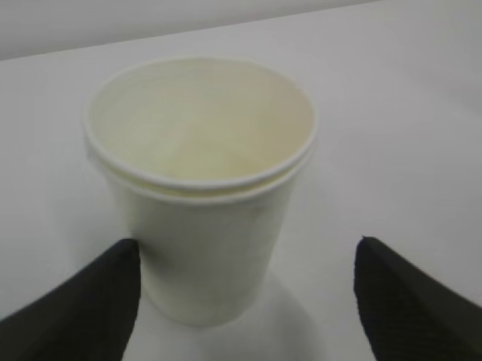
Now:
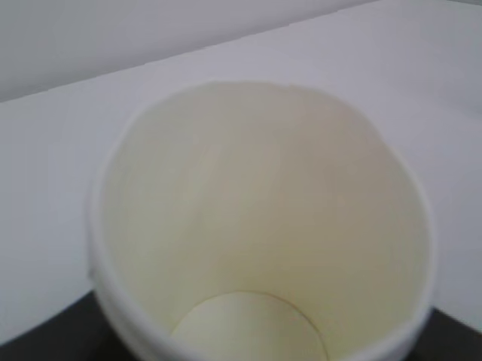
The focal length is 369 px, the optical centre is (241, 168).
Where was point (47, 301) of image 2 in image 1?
[112, 203]
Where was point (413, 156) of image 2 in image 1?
[410, 141]
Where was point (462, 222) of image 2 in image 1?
[434, 196]
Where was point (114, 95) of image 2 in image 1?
[166, 58]
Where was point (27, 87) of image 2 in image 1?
[93, 41]
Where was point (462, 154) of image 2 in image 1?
[453, 145]
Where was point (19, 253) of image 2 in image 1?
[92, 168]
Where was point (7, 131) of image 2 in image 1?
[79, 77]
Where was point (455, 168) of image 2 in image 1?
[443, 155]
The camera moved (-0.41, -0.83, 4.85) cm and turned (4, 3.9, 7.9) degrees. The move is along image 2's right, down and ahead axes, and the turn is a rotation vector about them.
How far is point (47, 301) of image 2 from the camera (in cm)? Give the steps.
In image 1: (112, 203)
Lens distortion: small
Without the rotation = (112, 203) rotated by (-4, -3.9, -7.9) degrees = (90, 250)
Parallax in y = 250 - 301 = -51 px
Pixels from centre = 250 - 168 = 82 px
Depth = (focal length × move down - pixels from centre × move ahead) / parallax = (369 × (-0.83) - 82 × 4.85) / (-51) = (-306.27 - 397.7) / (-51) = -703.97 / (-51) = 13.8 cm
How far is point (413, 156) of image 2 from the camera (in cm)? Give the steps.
In image 1: (410, 141)
Lens distortion: small
Without the rotation = (410, 141) rotated by (-4, -3.9, -7.9) degrees = (377, 147)
Parallax in x = 377 - 413 = -36 px
Pixels from centre = 377 - 241 = 136 px
Depth = (focal length × move right - pixels from centre × move ahead) / parallax = (369 × (-0.41) - 136 × 4.85) / (-36) = (-151.29 - 659.6) / (-36) = -810.89 / (-36) = 22.5 cm
